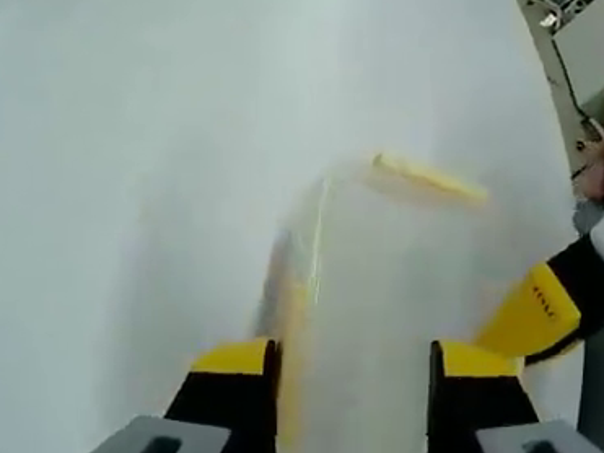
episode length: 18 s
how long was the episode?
18 s
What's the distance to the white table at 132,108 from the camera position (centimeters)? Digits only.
19.2
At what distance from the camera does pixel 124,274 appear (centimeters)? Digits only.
16.9
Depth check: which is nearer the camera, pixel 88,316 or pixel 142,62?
pixel 88,316
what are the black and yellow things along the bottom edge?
Gripper fingers
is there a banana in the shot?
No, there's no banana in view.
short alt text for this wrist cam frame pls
Gripper over a clear object on a white surface
